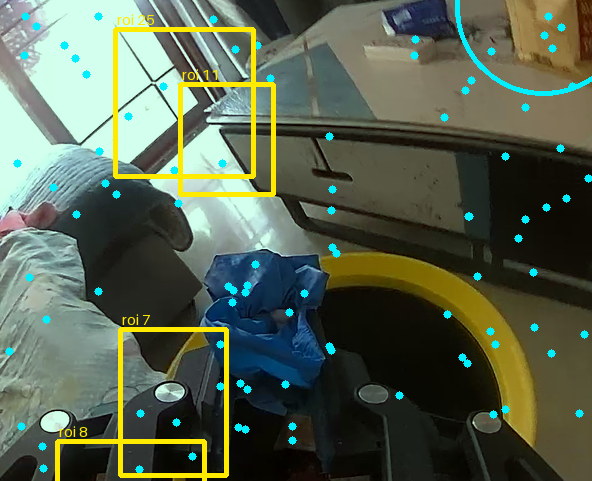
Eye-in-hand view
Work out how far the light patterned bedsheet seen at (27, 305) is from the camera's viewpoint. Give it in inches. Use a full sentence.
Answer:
The light patterned bedsheet seen at (27, 305) sits 14.5 inches from the camera.
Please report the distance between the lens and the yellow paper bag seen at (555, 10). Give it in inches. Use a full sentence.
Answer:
The yellow paper bag seen at (555, 10) appears at a camera distance of 15.0 inches.
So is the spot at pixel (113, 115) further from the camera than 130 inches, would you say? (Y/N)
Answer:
N
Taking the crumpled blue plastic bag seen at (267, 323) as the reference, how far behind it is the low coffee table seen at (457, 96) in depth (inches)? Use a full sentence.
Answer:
The extra depth of the low coffee table seen at (457, 96) over the crumpled blue plastic bag seen at (267, 323) is 17.4 inches.
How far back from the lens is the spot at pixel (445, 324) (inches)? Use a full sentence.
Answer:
In camera coordinates, the spot at pixel (445, 324) has a depth of 10.6 inches.
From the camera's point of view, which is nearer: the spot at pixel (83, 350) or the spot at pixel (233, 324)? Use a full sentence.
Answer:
For the spot at pixel (83, 350) versus the spot at pixel (233, 324), closer to the camera is the spot at pixel (233, 324).
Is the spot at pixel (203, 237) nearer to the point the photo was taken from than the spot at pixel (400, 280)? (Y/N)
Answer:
N
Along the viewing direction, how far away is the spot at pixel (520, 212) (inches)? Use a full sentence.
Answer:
The z-distance from the camera to the spot at pixel (520, 212) is 20.8 inches.
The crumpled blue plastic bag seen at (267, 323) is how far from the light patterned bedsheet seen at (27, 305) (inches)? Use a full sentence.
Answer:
A string stretched from the light patterned bedsheet seen at (27, 305) to the crumpled blue plastic bag seen at (267, 323) would measure 16.4 inches.
